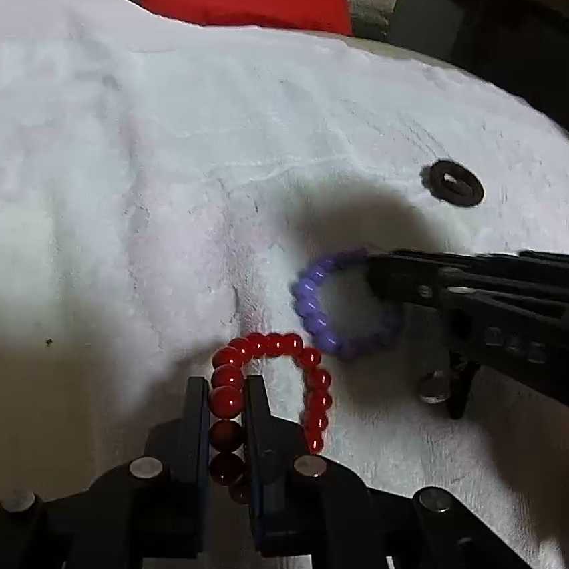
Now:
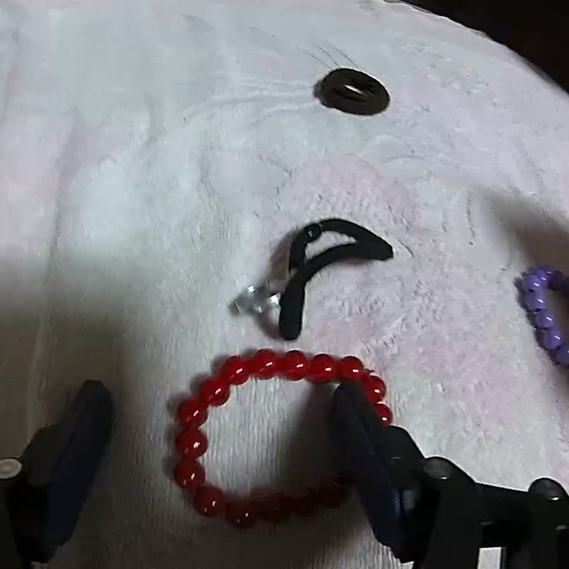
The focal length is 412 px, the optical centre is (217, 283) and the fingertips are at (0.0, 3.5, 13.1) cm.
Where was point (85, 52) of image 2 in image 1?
[196, 112]
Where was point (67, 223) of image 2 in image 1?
[256, 314]
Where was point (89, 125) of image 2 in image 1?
[238, 202]
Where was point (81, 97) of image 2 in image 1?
[215, 166]
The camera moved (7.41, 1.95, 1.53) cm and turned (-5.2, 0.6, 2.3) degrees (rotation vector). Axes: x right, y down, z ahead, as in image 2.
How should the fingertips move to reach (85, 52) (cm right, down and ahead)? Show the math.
Same point in image 1: (196, 112)
Lens distortion: too large to triangulate
Depth by eye: about 26.1 cm
Right of the camera: about -9.9 cm
Down from the camera: about -17.2 cm
Offset = (right, down, depth) - fingertips = (-9.9, -17.2, 26.1) - (0.0, 3.5, 13.1) = (-9.9, -20.7, 13.0) cm
Between the fingers? no
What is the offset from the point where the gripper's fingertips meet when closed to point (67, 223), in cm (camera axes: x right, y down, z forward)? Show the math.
Same point in image 1: (256, 314)
Lens distortion: small
Corrected for the turn = (256, 314) rotated by (5.2, -0.6, -2.3) degrees = (252, 275)
Disparity in x = 252 - 67 = 185 px
Pixels from centre = 252 - 217 = 35 px
Depth = (focal length * move right - pixels from centre * move ahead) / disparity = (412 * 7.41 - 35 * 1.53) / 185 = (3052.92 - 53.55) / 185 = 2999.37 / 185 = 16.2 cm
Right of the camera: about -6.2 cm
Down from the camera: about -2.5 cm
Offset = (right, down, depth) - fingertips = (-6.2, -2.5, 16.2) - (0.0, 3.5, 13.1) = (-6.2, -6.0, 3.1) cm
Between the fingers? no
